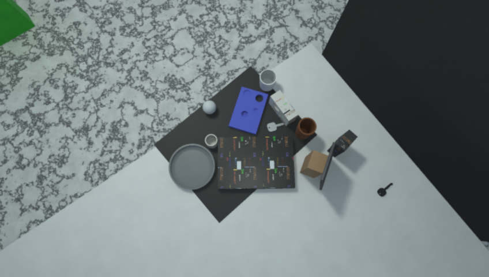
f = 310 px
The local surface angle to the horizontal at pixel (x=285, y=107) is 0°.
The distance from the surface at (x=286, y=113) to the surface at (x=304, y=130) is 8.8 cm.
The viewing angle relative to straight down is 13°.
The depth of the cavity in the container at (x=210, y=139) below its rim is 3.0 cm.
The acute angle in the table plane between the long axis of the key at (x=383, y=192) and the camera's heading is 52°.
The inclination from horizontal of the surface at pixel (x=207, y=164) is 3°.
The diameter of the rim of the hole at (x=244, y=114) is 2.1 cm.
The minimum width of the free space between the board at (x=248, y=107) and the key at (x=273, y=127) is 2.4 cm.
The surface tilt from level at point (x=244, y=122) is 0°.
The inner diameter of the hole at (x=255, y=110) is 1.6 cm.
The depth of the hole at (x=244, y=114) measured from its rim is 1.0 cm.
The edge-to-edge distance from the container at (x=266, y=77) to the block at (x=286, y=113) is 2.8 cm.
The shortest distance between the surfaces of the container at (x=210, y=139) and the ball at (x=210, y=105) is 6.7 cm.
